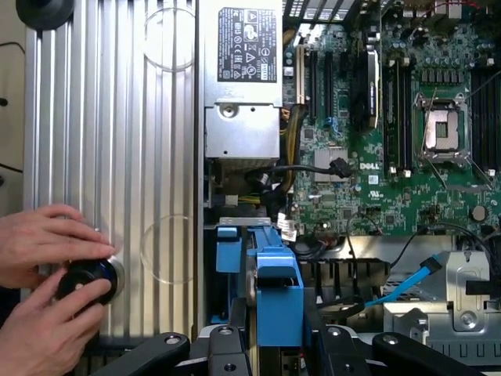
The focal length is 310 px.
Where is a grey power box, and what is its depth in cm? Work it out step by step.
Pixel: (239, 78)
Edges: (203, 83), (282, 83)
Size in the image = 282 - 203 = 79 px
Real size ≈ 6.6 cm
Depth = focal length × real size / size in the image = 310 × 6.6 / 79 = 25.9 cm
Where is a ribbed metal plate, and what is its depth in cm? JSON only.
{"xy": [140, 157], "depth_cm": 42.9}
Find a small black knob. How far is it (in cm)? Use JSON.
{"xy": [87, 280], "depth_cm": 36.7}
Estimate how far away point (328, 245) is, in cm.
40.8
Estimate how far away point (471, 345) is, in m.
0.331
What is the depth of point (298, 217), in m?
0.410
